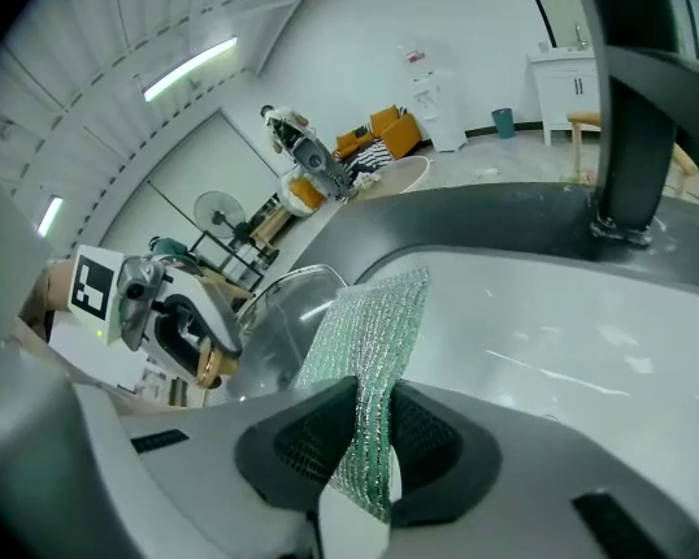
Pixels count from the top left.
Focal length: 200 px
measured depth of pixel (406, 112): 206cm
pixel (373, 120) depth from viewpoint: 238cm
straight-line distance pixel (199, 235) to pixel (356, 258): 395cm
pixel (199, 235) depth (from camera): 306cm
